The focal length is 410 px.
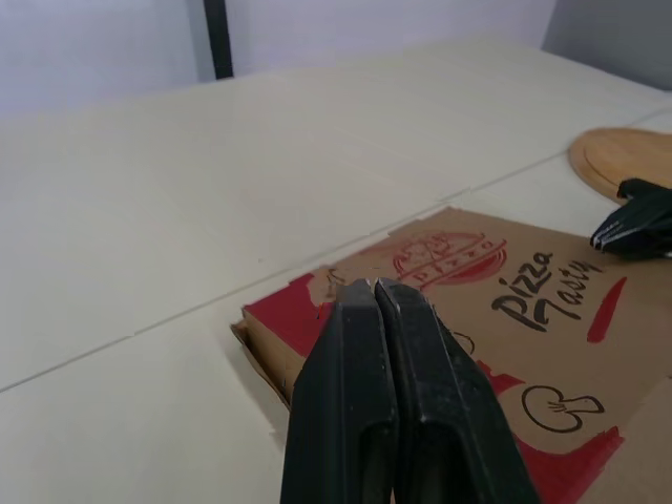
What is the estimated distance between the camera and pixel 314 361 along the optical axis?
67 millimetres

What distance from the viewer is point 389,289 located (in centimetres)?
8.3

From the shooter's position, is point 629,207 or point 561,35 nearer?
point 629,207

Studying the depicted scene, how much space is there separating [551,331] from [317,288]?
12.4cm

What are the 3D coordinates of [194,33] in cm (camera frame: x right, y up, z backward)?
(-26.2, 40.5, -76.3)

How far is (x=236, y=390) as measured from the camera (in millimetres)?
242

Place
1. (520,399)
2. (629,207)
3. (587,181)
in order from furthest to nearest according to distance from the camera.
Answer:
(587,181), (629,207), (520,399)

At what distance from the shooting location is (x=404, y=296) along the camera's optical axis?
79mm

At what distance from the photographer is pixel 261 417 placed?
230 millimetres

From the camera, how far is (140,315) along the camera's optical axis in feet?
0.916

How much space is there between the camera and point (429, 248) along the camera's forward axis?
0.269 m

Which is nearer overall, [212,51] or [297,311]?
[297,311]

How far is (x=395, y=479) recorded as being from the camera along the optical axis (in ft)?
0.204

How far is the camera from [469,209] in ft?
1.268

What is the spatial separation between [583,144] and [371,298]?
0.504 meters

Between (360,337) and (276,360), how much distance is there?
17.0cm

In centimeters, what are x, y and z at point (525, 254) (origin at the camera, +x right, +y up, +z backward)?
(11.4, -0.1, -25.2)

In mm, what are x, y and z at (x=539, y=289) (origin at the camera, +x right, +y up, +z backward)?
(109, -20, -223)

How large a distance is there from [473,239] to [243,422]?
0.179 metres

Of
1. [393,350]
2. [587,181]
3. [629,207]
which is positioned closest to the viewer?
[393,350]

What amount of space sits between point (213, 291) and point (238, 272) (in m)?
0.024

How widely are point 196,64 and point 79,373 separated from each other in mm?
713

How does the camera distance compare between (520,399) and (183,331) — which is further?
(183,331)
